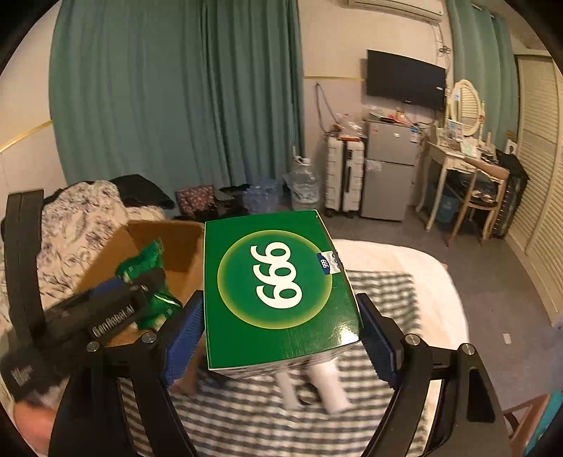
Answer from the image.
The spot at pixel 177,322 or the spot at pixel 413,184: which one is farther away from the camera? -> the spot at pixel 413,184
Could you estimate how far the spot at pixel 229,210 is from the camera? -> 1.83 m
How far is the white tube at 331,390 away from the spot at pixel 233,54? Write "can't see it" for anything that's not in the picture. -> 2.35 m
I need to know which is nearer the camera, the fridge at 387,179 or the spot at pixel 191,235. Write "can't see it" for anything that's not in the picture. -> the spot at pixel 191,235
